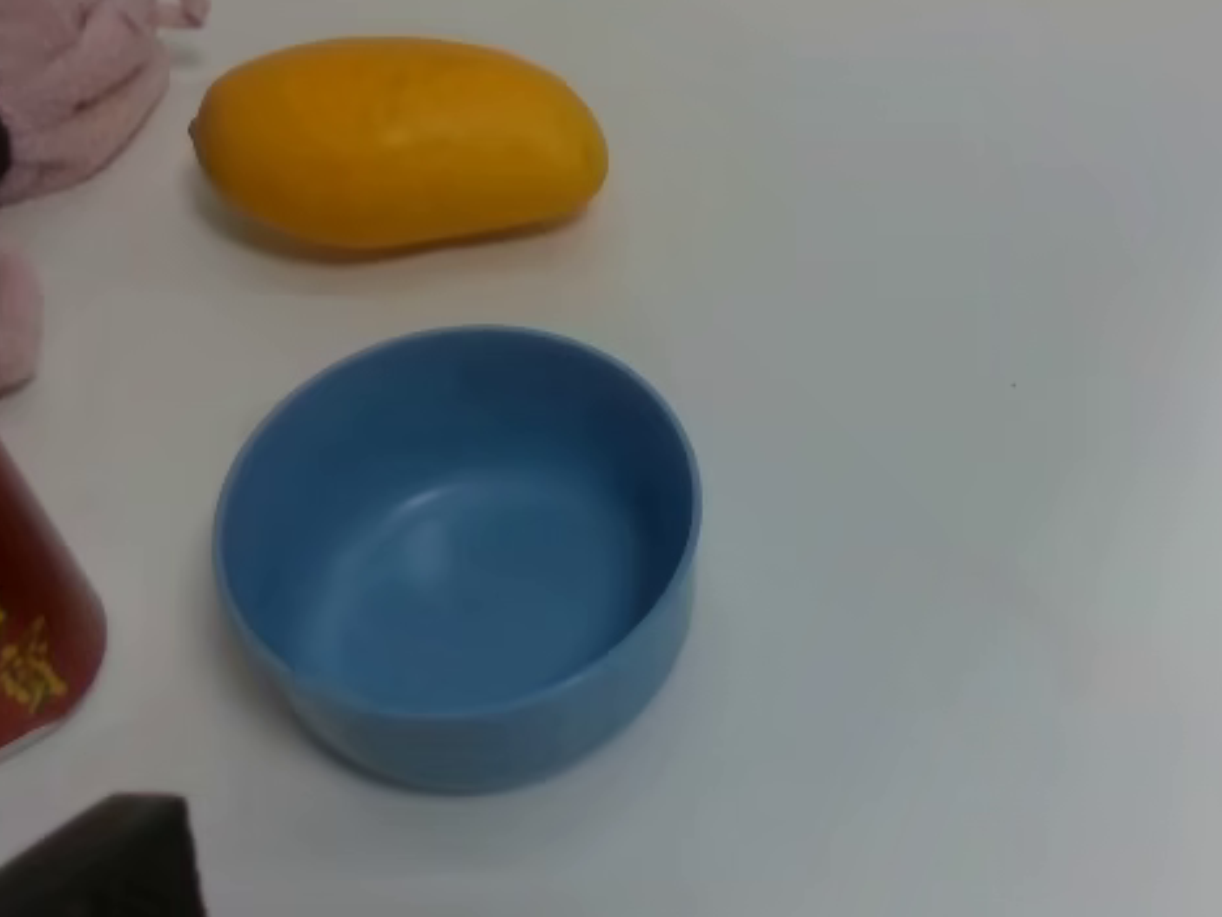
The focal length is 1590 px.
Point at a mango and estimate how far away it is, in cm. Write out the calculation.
Pixel: (359, 144)
Edge pixels: (194, 144), (604, 144)
Apparent span = 604 - 194 = 410 px
Physical span ≈ 12.0 cm
Distance from the camera = focal length · physical span / apparent span = 1590 · 12.0 / 410 = 46.5 cm
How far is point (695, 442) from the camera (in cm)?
46.1
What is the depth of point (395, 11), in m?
0.576
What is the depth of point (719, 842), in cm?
38.4
